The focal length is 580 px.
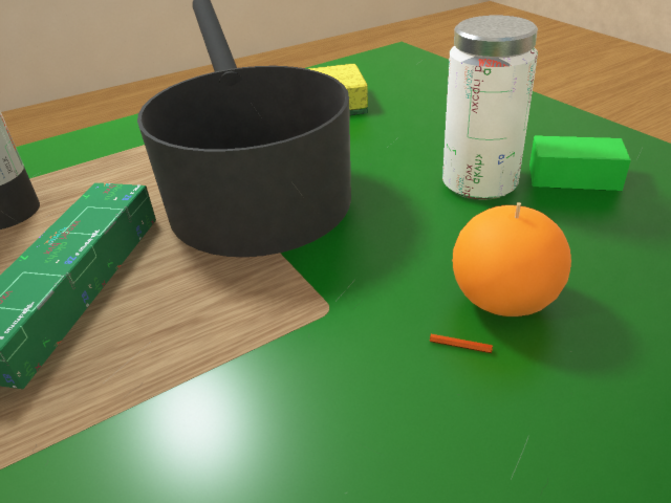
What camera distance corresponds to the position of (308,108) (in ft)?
1.779

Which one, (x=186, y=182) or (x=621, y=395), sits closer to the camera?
(x=621, y=395)

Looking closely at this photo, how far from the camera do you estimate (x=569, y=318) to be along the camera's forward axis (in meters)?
0.386

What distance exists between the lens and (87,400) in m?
0.354

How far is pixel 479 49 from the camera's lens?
0.430 metres

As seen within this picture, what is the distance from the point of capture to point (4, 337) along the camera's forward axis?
350mm

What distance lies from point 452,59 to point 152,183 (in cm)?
30.4

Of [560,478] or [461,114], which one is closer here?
[560,478]

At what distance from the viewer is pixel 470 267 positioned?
364mm

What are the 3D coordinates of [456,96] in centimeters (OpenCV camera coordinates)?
(9.7, -12.3, 46.3)

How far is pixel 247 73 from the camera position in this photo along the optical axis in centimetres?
53.8

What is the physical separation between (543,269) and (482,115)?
16.0 cm

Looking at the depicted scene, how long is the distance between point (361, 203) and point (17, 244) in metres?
0.298

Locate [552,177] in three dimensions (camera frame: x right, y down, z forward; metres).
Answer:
(0.191, -0.065, 0.510)

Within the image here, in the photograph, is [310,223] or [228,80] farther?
[228,80]

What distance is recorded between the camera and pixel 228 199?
16.83 inches

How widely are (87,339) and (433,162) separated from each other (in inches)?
13.67

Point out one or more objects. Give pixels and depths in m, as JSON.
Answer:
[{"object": "pot", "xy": [251, 180], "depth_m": 0.418}, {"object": "jar", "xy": [489, 105], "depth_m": 0.449}, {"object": "block", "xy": [579, 162], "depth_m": 0.497}]
